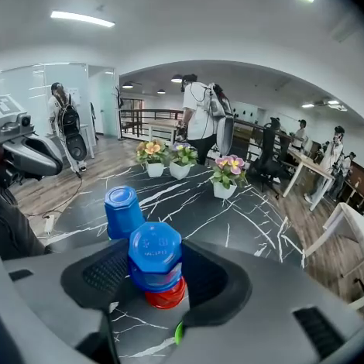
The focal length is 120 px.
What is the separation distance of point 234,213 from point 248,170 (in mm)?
2248

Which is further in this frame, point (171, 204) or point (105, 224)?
point (171, 204)

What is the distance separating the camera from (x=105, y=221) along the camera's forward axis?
264mm

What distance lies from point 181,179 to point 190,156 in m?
0.112

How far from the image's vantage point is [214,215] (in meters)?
0.358

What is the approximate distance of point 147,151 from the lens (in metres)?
0.408

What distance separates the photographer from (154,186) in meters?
0.429

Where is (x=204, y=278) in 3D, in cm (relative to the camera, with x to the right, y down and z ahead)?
(2.1, 7.4, 7.8)

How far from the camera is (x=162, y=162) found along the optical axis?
17.90 inches

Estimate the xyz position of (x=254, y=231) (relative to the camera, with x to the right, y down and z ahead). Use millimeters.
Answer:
(222, 146, 325)

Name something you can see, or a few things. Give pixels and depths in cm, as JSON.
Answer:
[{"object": "inverted blue cup", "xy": [154, 249], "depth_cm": 9.8}]

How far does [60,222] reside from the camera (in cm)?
21.4

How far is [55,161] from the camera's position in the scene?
113mm

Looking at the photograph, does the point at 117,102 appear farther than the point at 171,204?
Yes

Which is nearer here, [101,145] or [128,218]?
[128,218]

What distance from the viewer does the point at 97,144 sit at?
287.3 cm

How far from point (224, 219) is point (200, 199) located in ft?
0.342

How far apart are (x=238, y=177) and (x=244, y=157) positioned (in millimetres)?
2820
